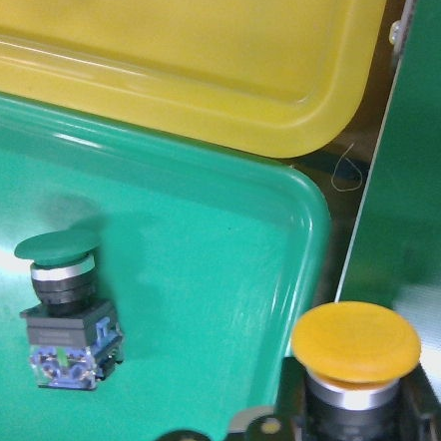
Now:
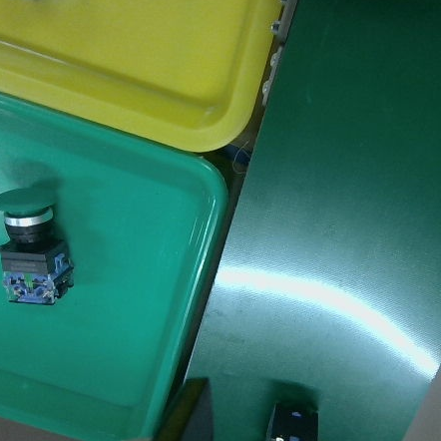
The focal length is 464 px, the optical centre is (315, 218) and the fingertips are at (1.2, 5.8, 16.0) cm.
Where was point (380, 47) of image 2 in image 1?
out of view
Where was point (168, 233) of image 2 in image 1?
[245, 285]
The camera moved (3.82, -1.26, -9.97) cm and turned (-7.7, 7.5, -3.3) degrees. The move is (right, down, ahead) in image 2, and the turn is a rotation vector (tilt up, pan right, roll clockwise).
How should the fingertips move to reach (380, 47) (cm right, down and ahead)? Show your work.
Match in image 1: out of view, so can't triangulate
Depth by eye: about 23.3 cm
Right of the camera = (x - centre x) * depth / focal length = (380 - 315) * 23.3 / 464 = 3.3 cm
Down from the camera = (y - centre y) * depth / focal length = (47 - 218) * 23.3 / 464 = -8.6 cm
From the fingertips = (right, down, depth) - fingertips = (3.3, -8.6, 23.3) - (1.2, 5.8, 16.0) = (2.1, -14.4, 7.3) cm
Is that point where the fingertips would close? no
